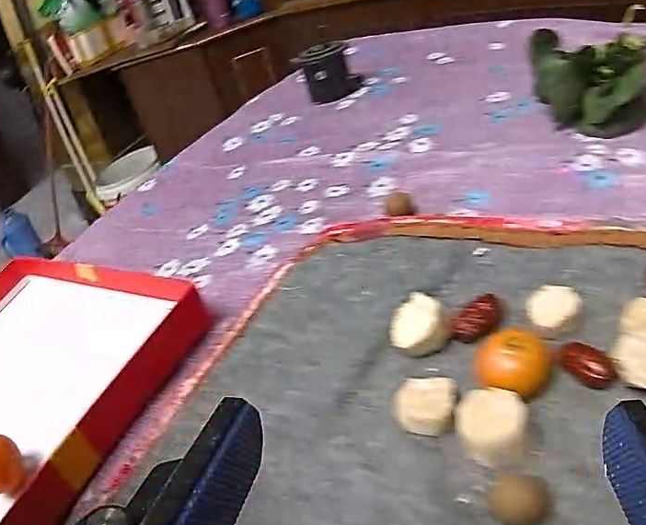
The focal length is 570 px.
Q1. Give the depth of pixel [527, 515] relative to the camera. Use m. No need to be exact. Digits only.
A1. 0.19

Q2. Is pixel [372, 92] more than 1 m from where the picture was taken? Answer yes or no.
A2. no

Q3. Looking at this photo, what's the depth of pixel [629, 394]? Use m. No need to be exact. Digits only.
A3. 0.22

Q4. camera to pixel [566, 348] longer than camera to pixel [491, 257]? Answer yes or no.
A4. no

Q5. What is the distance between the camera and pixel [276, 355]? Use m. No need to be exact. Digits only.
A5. 0.32

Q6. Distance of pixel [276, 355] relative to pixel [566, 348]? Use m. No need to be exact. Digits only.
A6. 0.16

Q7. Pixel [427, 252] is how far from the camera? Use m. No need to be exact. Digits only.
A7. 0.35

